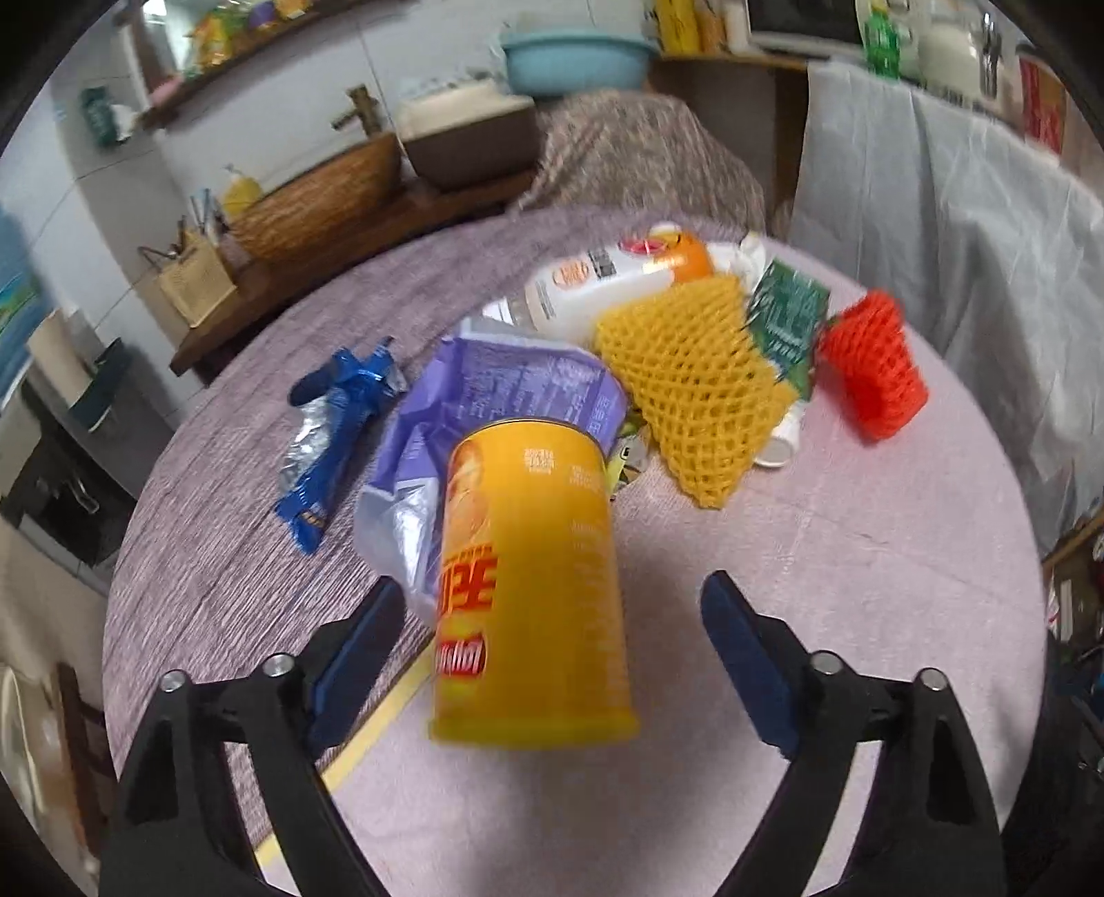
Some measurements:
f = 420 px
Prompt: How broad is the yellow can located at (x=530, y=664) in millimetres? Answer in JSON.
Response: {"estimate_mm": 56}

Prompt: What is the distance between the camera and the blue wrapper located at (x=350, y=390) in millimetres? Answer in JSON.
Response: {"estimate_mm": 243}

